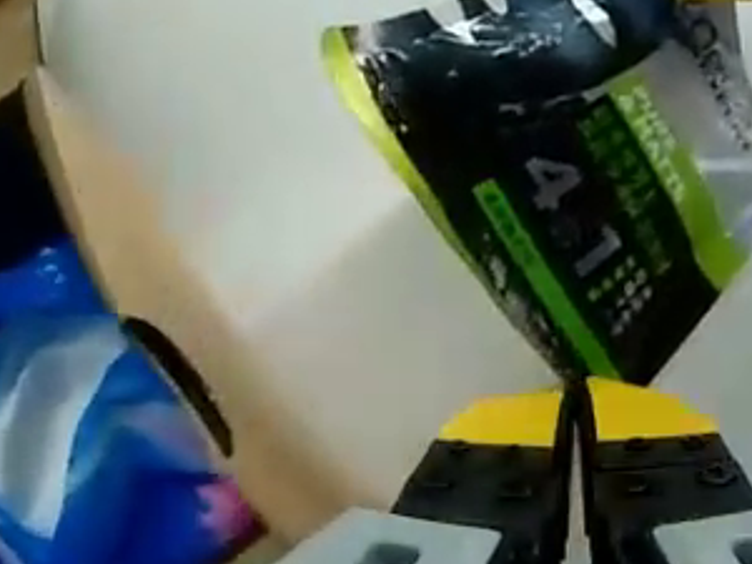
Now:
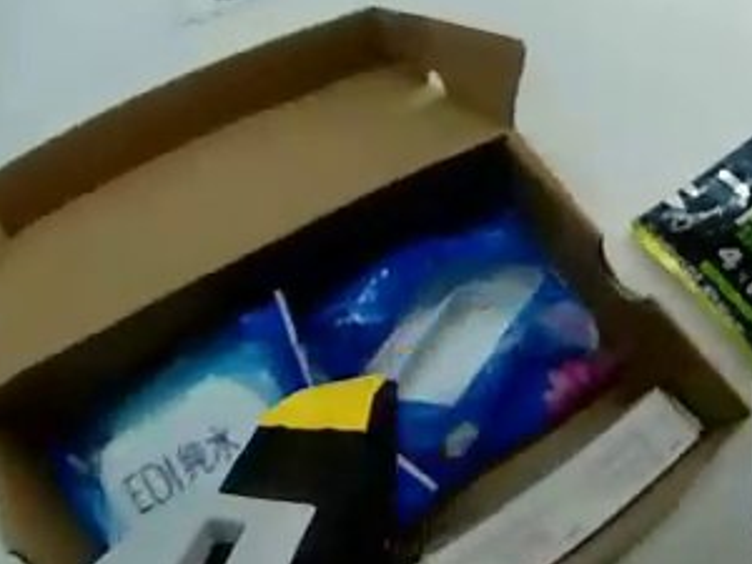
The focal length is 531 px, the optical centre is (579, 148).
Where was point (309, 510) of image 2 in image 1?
on the gripper
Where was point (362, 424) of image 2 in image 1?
on the gripper
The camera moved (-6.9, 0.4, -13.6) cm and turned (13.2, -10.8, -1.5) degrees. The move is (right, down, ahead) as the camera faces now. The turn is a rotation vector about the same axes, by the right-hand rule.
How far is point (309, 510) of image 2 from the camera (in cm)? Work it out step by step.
In image 1: it moves with the camera, so can't triangulate
Depth by eye: about 5.6 cm
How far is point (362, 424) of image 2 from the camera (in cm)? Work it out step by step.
In image 1: it moves with the camera, so can't triangulate
Depth by eye: about 8.2 cm
